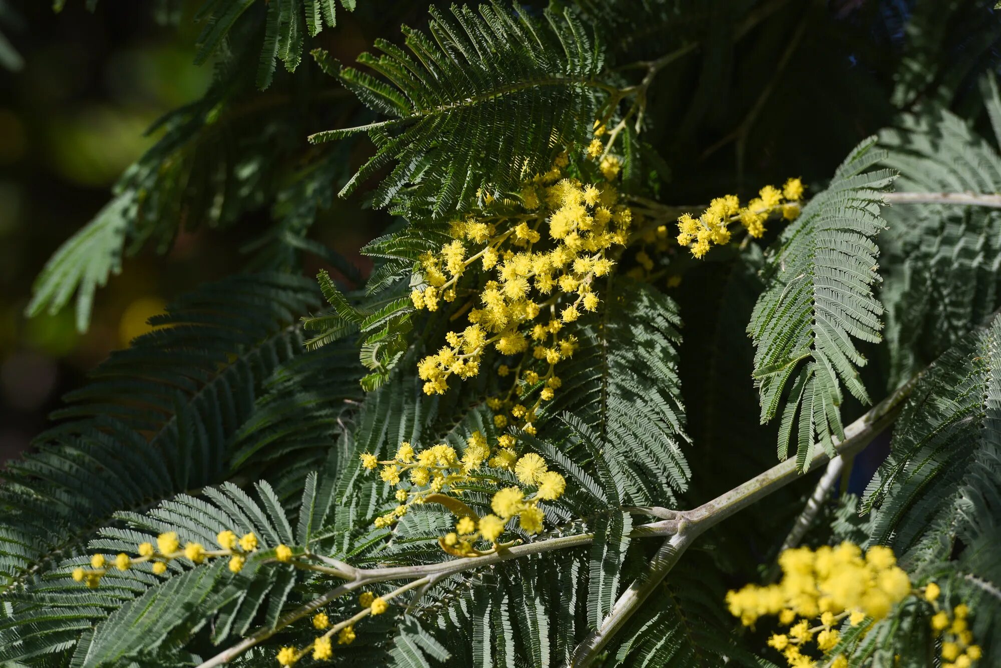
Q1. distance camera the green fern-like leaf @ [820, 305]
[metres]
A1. 0.274 metres

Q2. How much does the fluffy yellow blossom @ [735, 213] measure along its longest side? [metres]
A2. 0.051 metres

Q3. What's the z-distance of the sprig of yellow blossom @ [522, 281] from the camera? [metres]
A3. 0.285 metres

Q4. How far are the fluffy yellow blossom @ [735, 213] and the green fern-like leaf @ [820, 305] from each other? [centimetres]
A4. 5.3 centimetres

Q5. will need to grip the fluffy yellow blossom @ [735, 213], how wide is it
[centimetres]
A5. 1.4 centimetres

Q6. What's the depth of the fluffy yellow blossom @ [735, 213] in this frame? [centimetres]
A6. 31.6 centimetres

